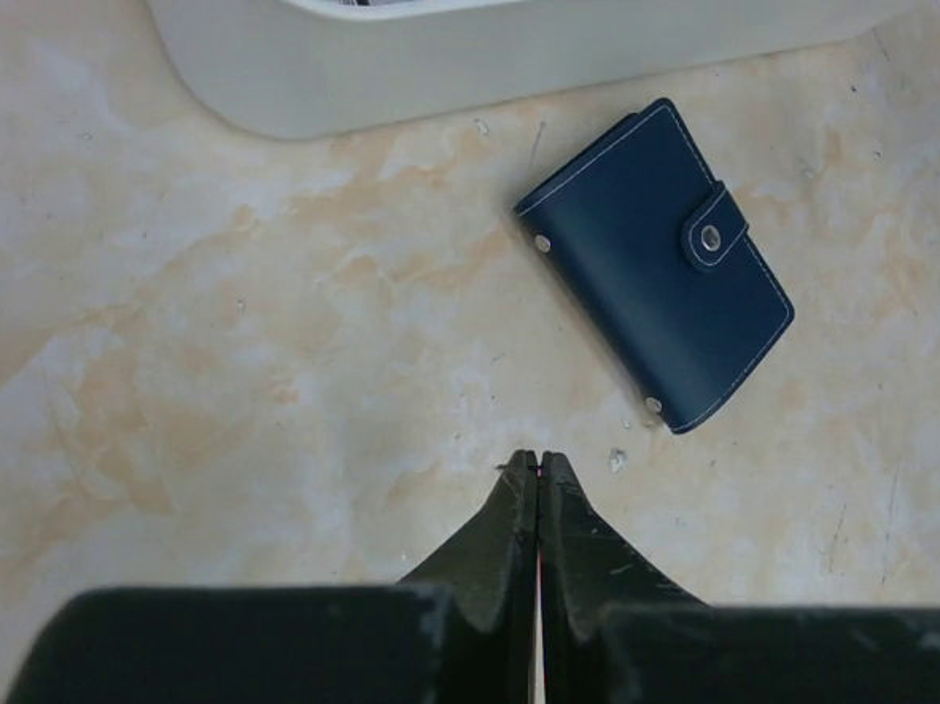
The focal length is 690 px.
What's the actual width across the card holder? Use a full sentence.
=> A gripper closing on the card holder needs an opening of about 4.1 inches.
